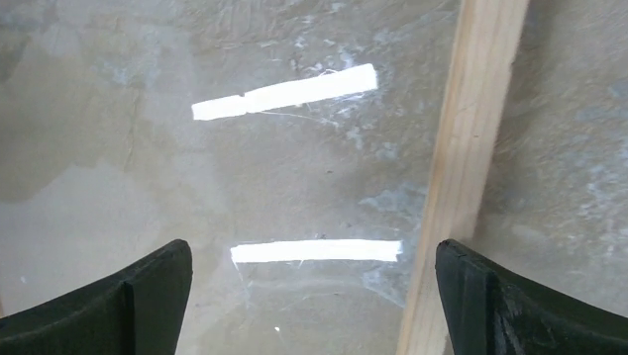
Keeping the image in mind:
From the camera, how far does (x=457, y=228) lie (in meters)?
0.16

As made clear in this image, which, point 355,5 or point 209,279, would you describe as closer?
point 355,5

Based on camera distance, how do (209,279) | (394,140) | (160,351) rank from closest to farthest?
(160,351) → (394,140) → (209,279)

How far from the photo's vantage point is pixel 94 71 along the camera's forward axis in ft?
0.73

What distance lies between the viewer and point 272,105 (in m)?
0.19

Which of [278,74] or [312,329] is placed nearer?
[278,74]

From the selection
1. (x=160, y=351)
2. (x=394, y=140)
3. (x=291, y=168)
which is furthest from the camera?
(x=291, y=168)

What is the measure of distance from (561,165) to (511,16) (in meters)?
0.05

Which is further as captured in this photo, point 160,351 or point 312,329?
point 312,329

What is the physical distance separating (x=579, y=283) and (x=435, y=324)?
5.7cm

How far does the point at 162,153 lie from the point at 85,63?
2.41 inches

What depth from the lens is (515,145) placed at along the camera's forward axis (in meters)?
0.15

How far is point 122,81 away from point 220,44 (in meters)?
0.06

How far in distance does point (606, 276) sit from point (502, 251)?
0.04 metres

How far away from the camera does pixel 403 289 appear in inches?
7.32

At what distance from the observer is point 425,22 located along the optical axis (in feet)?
0.51

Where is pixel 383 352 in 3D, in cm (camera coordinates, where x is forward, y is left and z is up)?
(19.9, -3.3, -8.3)

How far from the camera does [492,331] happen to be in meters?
0.10

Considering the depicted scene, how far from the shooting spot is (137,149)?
0.736ft

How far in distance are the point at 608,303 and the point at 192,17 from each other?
0.20m

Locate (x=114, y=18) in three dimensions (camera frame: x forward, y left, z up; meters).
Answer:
(0.208, 0.094, 0.075)

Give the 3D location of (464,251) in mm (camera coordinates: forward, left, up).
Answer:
(127, -45, -22)

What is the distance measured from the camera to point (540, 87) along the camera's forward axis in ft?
0.48
